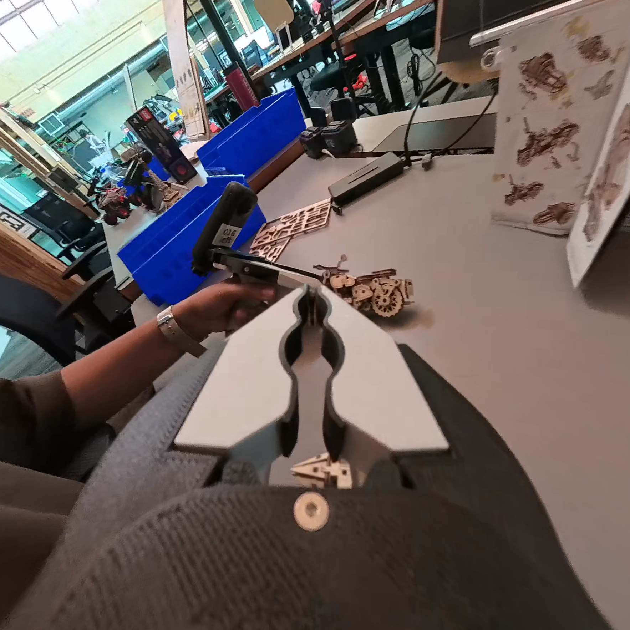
The real-world distance between point (94, 286) and point (510, 9) is approximately 44.7 inches.
Point (94, 286) is at a depth of 36.7 inches.
Point (517, 382) sits 8.7 inches from the camera.
The distance between the lens and point (58, 62) is 176.7 inches.
Looking through the camera, point (126, 60) is about 186.1 inches away.
Of point (381, 109) and point (510, 9), the one nearer the lens is point (510, 9).
Measured from the camera, point (473, 298) is 11.1 inches away.
